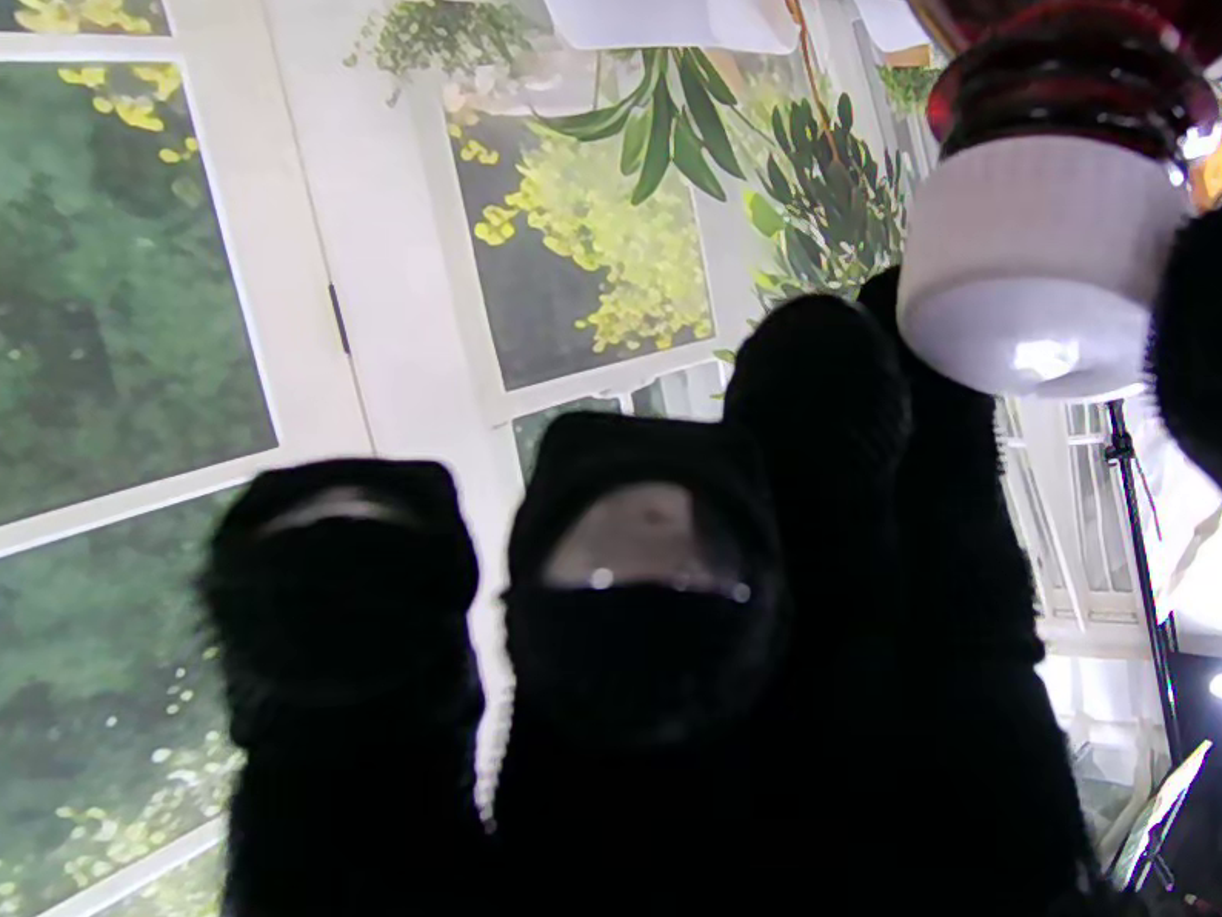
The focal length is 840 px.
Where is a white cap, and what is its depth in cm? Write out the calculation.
Location: (1045, 213)
Opposite edges: (995, 393), (1071, 138)
Apparent size = √((1071 - 995)² + (393 - 138)²) = 266 px
Real size ≈ 2.8 cm
Depth = focal length · real size / apparent size = 840 · 2.8 / 266 = 8.8 cm
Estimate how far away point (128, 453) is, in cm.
38.8
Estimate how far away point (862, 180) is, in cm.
88.9
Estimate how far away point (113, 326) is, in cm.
38.6
